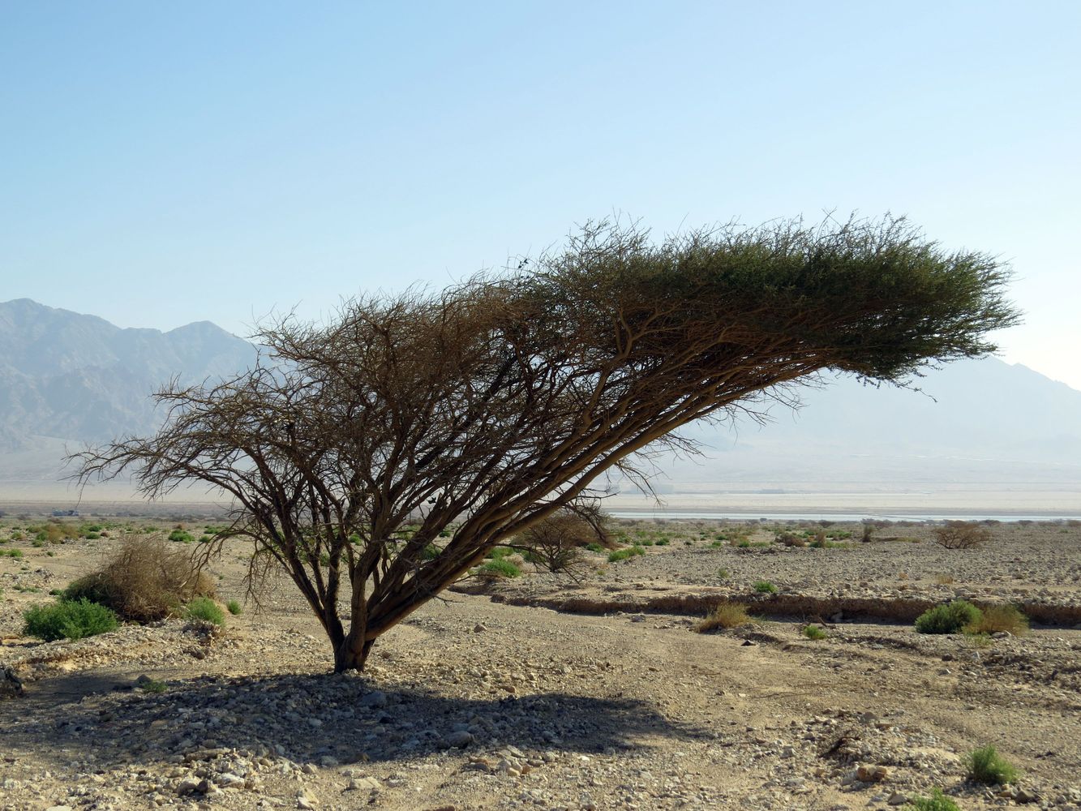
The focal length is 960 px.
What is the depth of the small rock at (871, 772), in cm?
868.8
